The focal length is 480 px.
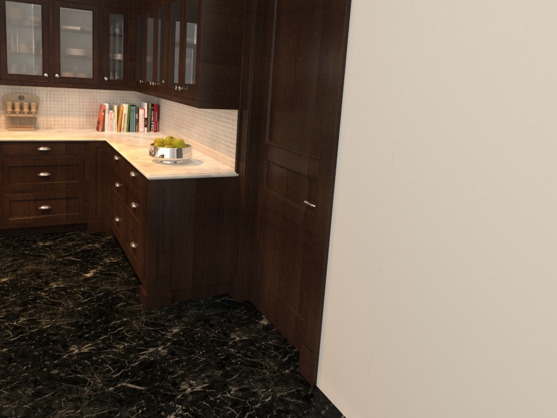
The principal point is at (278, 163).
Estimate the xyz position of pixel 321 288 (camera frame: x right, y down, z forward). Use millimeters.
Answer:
(217, 626, 2413)

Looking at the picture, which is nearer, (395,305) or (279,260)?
(395,305)

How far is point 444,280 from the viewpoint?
68.3 inches

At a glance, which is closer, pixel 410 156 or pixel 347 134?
pixel 410 156

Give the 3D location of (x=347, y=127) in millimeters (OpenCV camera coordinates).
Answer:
(319, -169, 2229)

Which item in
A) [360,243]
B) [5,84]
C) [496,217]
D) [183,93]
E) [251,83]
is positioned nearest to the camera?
[496,217]

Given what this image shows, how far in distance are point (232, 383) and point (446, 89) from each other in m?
1.81

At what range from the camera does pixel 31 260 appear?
3.84m

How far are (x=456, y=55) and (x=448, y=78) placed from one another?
8 centimetres

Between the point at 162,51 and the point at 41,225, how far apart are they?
1.97m

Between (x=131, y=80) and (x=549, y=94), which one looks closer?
(x=549, y=94)

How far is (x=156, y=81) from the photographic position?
160 inches

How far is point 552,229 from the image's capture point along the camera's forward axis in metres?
1.38

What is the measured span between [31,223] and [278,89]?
2791 millimetres

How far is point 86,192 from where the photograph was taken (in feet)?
14.8

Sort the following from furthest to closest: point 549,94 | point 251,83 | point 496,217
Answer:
point 251,83 > point 496,217 > point 549,94

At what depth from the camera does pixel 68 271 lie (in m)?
3.69

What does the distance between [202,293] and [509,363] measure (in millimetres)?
2302

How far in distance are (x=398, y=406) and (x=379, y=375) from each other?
0.47 feet

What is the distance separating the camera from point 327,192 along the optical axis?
2.34 metres

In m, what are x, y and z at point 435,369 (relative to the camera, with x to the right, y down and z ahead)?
(0.58, 0.76, 1.78)

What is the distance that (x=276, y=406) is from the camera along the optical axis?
2335mm

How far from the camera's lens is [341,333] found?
2306 millimetres
